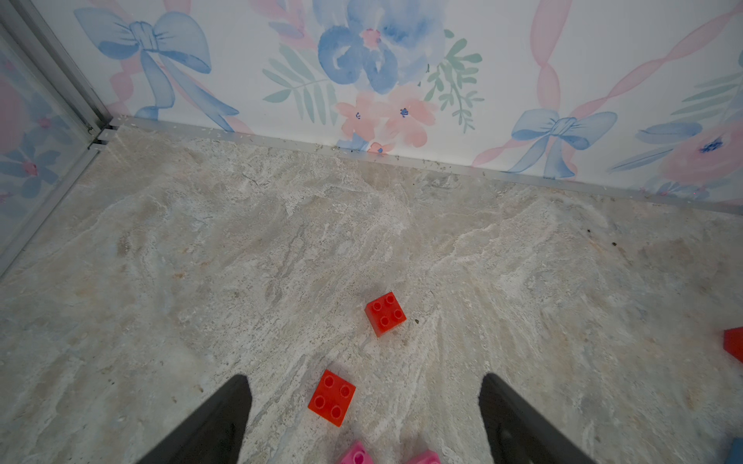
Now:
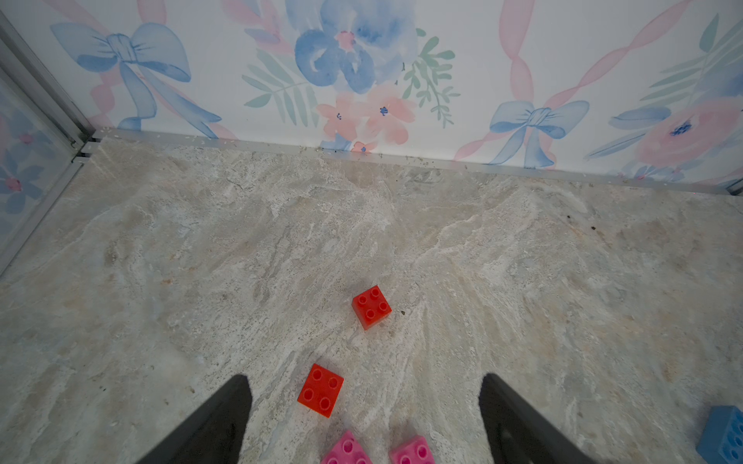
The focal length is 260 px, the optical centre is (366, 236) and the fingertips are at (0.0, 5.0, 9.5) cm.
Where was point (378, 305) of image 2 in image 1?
[392, 312]
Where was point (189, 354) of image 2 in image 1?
[198, 352]
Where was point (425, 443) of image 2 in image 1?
[438, 459]
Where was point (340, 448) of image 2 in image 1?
[350, 460]
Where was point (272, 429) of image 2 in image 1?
[280, 435]
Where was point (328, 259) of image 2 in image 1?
[342, 261]
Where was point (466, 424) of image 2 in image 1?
[479, 441]
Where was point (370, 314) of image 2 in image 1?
[384, 322]
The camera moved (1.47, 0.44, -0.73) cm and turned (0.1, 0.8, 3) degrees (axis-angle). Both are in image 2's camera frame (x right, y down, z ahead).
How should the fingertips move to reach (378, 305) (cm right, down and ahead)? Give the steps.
Match in image 1: (392, 312)
Lens distortion: small
With the camera's turn undone = (392, 312) rotated by (-0.1, -0.8, -3) degrees = (392, 311)
Parallax in x = 392 - 378 = 14 px
Pixels from centre = 392 - 366 = 26 px
Depth = (focal length · move right - pixels from centre · move ahead) / parallax = (260 · 1.47 - 26 · (-0.73)) / 14 = (382.2 - (-18.98)) / 14 = 401.18 / 14 = 28.7 cm
Right of the camera ≈ 1.3 cm
Down from the camera ≈ 7.1 cm
From the fingertips = (right, down, depth) - fingertips = (1.3, 7.1, 28.7) - (0.0, 5.0, 9.5) = (1.3, 2.1, 19.2) cm
Between the fingers? no
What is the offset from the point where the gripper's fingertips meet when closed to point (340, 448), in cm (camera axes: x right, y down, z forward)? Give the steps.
Match in image 1: (350, 460)
Lens distortion: small
With the camera's turn undone = (350, 460) rotated by (-0.1, -0.8, -3) degrees = (358, 462)
Parallax in x = 358 - 340 = 18 px
Pixels from centre = 358 - 366 = -8 px
Depth = (focal length · move right - pixels from centre · move ahead) / parallax = (260 · 1.47 - (-8) · (-0.73)) / 18 = (382.2 - 5.84) / 18 = 376.36 / 18 = 20.9 cm
Right of the camera ≈ -2.0 cm
Down from the camera ≈ 16.0 cm
From the fingertips = (right, down, depth) - fingertips = (-2.0, 16.0, 20.9) - (0.0, 5.0, 9.5) = (-2.0, 11.0, 11.4) cm
Between the fingers? no
